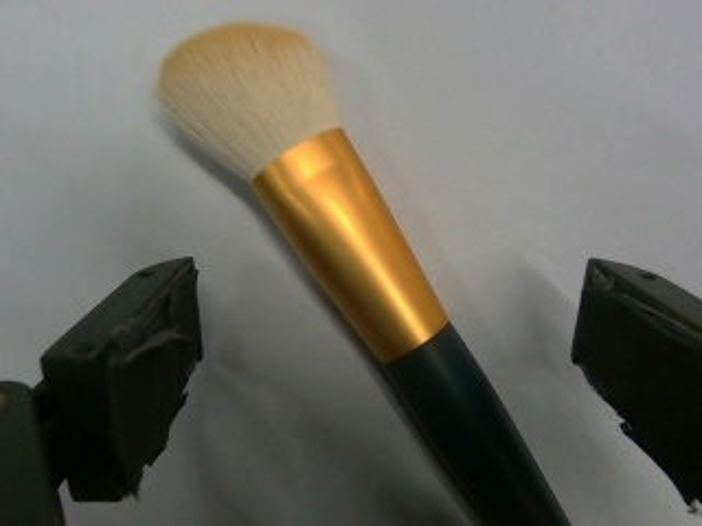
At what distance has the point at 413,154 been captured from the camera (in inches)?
4.45

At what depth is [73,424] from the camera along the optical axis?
0.200ft

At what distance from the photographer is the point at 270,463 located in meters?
0.108

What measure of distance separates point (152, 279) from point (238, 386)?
0.124 feet

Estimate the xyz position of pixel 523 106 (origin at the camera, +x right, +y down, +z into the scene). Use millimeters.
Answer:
(41, -38, 115)

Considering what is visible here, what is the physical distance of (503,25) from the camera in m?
0.116

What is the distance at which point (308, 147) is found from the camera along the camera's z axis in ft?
0.311

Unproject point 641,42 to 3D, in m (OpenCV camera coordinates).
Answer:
(0.071, -0.054, 0.117)

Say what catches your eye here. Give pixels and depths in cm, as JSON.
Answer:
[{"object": "makeup brush", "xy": [360, 264], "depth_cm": 9.4}]

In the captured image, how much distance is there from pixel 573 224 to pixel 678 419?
2.26 inches

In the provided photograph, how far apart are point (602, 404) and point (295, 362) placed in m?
0.072

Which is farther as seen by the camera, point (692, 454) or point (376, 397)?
point (376, 397)

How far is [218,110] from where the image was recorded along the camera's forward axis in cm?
9.7

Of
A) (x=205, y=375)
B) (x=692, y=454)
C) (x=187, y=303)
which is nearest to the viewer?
(x=692, y=454)

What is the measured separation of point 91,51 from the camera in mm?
112

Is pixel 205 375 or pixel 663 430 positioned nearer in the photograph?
pixel 663 430

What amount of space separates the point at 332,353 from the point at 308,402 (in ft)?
0.040

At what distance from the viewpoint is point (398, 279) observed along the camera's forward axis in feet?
0.308
